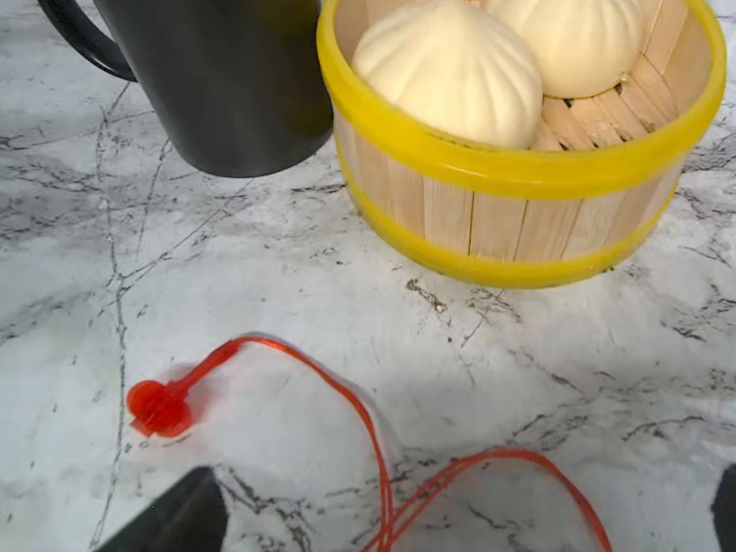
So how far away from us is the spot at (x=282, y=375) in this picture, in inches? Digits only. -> 7.4
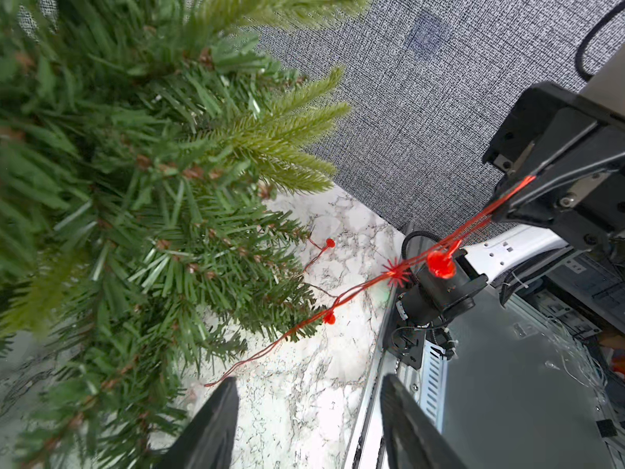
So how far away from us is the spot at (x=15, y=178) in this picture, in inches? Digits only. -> 2.8
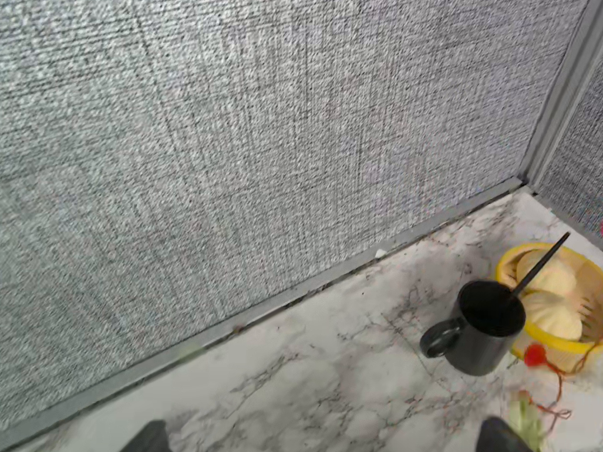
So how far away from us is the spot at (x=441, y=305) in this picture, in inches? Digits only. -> 22.8
